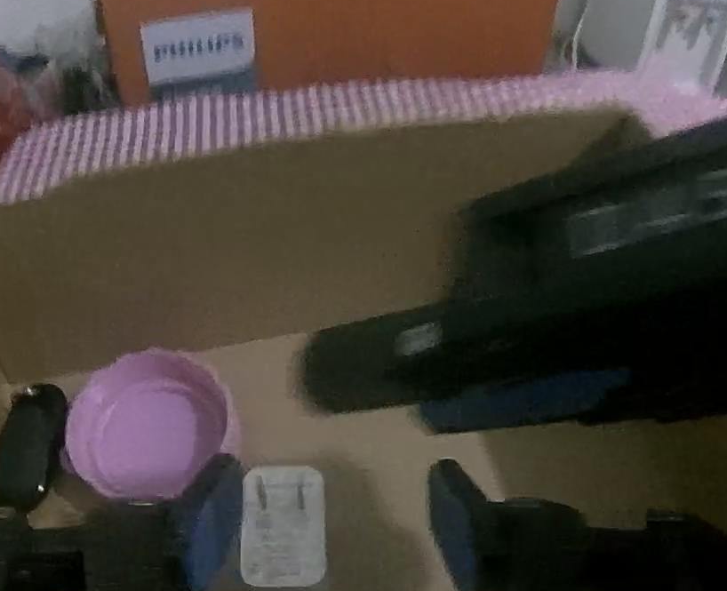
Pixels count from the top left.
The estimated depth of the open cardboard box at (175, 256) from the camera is 25.4cm.
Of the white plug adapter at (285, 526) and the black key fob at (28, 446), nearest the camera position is the white plug adapter.
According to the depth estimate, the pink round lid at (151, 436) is 26.0cm from the camera.
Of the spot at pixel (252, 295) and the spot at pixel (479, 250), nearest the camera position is the spot at pixel (479, 250).
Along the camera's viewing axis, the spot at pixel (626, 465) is 26.2cm out.
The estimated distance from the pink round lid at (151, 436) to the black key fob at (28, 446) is 5.4cm.
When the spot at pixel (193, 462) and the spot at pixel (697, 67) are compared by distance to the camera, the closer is the spot at pixel (193, 462).
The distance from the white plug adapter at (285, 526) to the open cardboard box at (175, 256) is 11.4cm.
